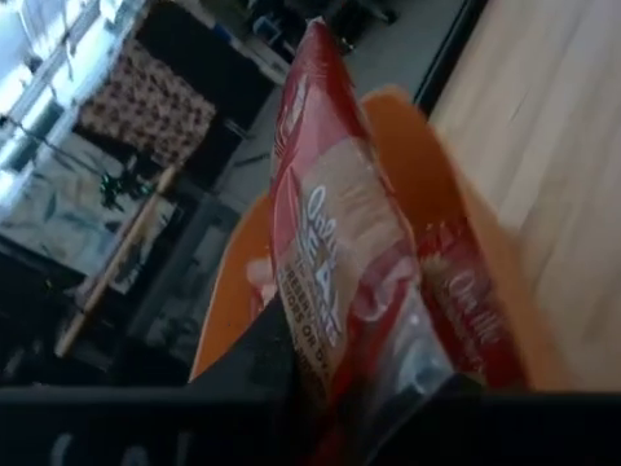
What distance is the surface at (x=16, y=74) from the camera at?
317 cm
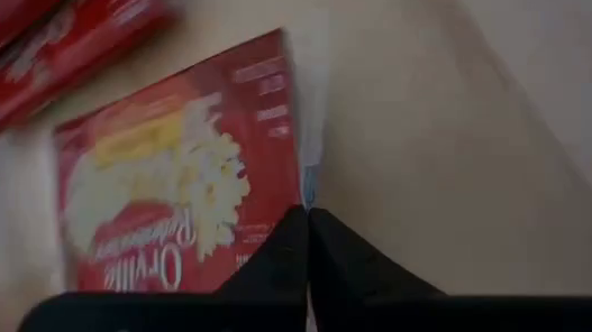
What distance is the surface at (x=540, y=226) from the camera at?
12 cm
